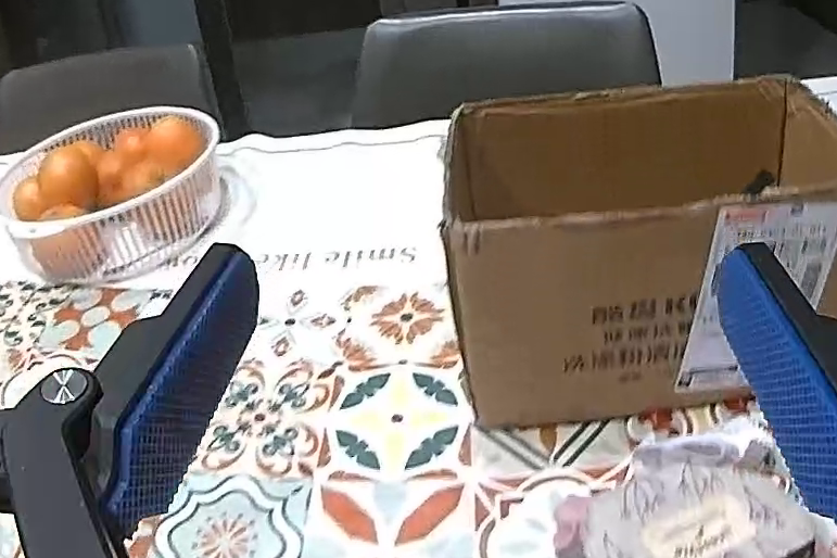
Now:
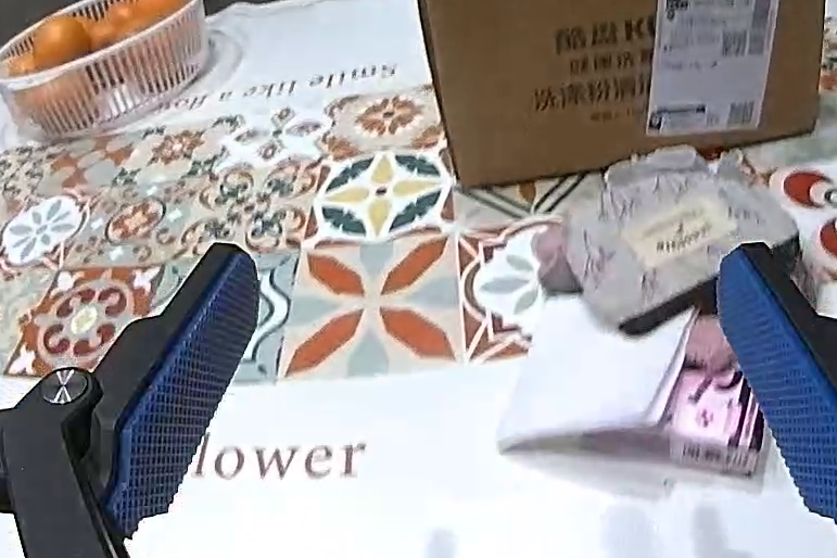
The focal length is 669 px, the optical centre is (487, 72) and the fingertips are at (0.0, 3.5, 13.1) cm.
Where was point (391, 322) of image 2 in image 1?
out of view
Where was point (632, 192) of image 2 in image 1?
[656, 487]
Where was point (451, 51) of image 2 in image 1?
[480, 322]
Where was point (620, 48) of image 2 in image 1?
[658, 320]
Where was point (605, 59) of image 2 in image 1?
[641, 330]
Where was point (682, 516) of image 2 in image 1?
out of view
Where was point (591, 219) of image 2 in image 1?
[612, 517]
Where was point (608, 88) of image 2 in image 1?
[641, 354]
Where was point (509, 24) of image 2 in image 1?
[543, 300]
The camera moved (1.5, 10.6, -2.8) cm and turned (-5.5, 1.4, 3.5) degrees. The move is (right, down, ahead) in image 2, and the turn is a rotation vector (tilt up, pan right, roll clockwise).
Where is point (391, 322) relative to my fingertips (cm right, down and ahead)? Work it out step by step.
Match in image 1: out of view, so can't triangulate
Estimated depth ≈ 31.6 cm
Right of the camera ≈ -4.8 cm
Down from the camera ≈ 12.6 cm
From the fingertips = (right, down, depth) - fingertips = (-4.8, 12.6, 31.6) - (0.0, 3.5, 13.1) = (-4.8, 9.1, 18.5) cm
Between the fingers? no
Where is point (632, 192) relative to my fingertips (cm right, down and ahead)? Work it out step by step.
Match in image 1: (656, 487)
Lens distortion: too large to triangulate
Estimated depth ≈ 30.8 cm
Right of the camera ≈ 6.9 cm
Down from the camera ≈ 5.7 cm
From the fingertips = (right, down, depth) - fingertips = (6.9, 5.7, 30.8) - (0.0, 3.5, 13.1) = (6.9, 2.2, 17.7) cm
Between the fingers? no
